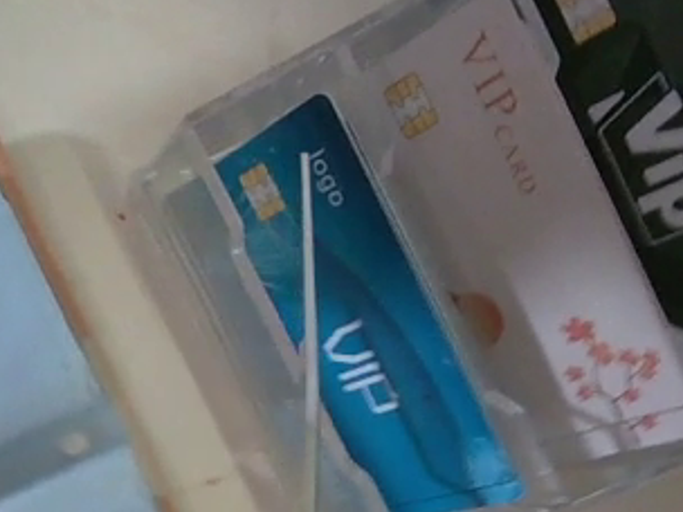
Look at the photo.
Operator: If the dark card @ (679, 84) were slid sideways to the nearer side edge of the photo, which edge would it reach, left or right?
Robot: right
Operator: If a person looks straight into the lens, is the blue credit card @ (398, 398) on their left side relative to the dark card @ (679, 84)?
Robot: no
